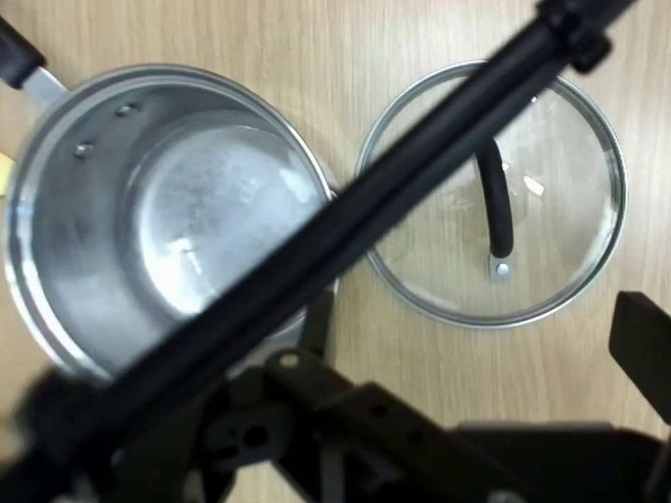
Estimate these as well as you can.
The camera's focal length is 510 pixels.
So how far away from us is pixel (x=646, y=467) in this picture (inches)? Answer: 3.2 in
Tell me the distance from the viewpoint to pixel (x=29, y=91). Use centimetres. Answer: 27.2 cm
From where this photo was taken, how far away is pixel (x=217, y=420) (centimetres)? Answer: 10.4 cm
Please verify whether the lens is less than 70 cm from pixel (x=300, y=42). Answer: yep
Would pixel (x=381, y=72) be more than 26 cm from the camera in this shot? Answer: yep
